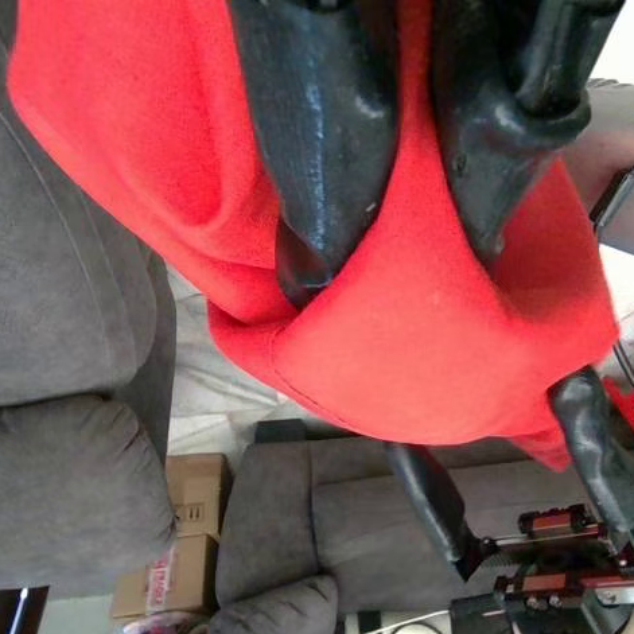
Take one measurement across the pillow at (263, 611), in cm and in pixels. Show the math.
Physical span ~ 24.6 cm
Endpoints: (220, 611), (337, 611)
Span in pixels = 337 - 220 = 117 px
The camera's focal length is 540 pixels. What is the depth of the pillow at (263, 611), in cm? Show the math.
Depth = focal length * physical span / span in pixels = 540 * 24.6 / 117 = 113.5 cm
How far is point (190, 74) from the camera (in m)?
0.07
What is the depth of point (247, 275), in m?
0.09
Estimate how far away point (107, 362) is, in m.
0.65
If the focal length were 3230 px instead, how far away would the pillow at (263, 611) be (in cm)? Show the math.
Depth = focal length * physical span / span in pixels = 3230 * 24.6 / 117 = 679.1 cm
